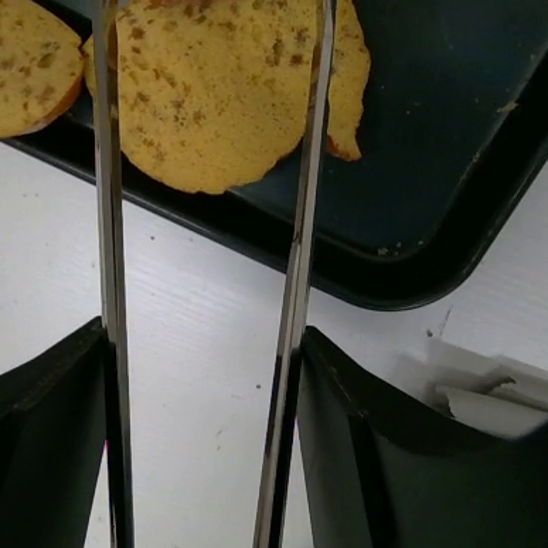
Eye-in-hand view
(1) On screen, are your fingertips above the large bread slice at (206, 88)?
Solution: nope
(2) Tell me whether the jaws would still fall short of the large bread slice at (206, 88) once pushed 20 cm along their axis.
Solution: nope
